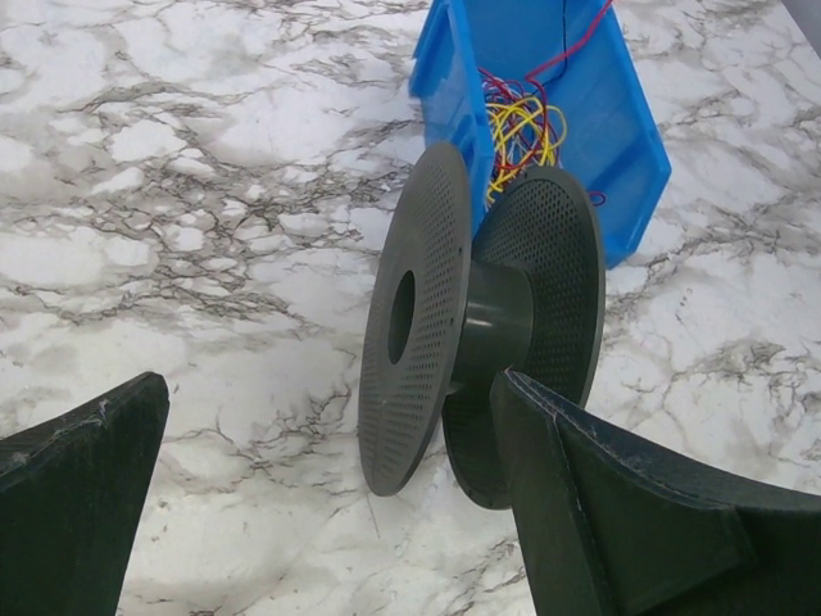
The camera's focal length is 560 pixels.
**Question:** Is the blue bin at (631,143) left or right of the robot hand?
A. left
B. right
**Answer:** B. right

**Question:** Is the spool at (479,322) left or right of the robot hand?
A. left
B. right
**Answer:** B. right

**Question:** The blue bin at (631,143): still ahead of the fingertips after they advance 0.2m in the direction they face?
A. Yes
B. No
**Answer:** A. Yes

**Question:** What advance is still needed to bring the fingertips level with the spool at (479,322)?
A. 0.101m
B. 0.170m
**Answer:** A. 0.101m

